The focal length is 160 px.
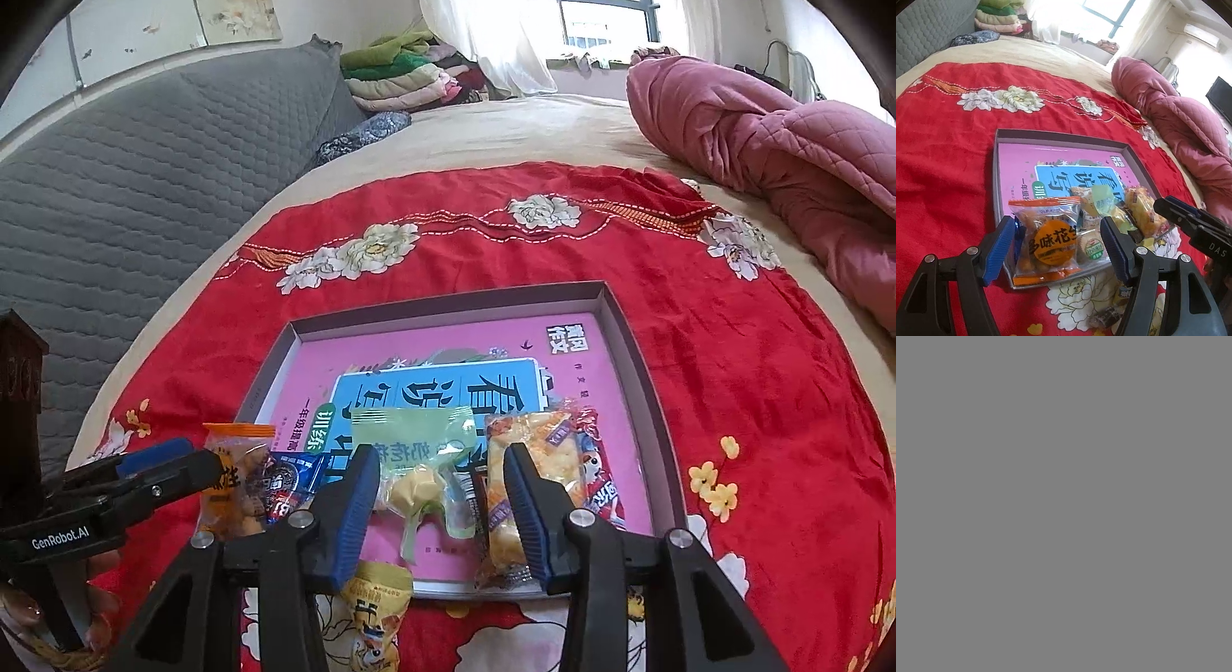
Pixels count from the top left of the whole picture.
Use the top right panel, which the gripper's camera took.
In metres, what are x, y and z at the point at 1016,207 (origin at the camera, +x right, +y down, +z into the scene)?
(-0.041, 0.034, 0.133)

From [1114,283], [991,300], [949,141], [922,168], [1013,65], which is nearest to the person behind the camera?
[991,300]

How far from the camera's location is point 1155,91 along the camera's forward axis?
66.1cm

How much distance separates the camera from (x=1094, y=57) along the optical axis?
239.5 cm

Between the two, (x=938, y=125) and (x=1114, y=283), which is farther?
(x=938, y=125)

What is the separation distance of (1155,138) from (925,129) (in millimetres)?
718

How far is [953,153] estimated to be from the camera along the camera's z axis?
0.625 feet

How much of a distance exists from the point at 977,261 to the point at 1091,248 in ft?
0.443

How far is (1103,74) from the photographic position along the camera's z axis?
0.996 metres

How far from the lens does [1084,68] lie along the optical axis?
2.977 feet

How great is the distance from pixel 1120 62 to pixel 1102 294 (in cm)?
93.1

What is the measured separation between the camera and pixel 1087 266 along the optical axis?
15.8cm

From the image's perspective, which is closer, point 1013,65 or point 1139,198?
point 1139,198

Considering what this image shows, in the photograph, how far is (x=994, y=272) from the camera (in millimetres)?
66

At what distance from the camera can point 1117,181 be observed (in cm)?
30.8

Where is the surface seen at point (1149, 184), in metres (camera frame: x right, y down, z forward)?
(0.189, 0.034, 0.312)

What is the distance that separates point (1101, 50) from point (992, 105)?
9.757 feet
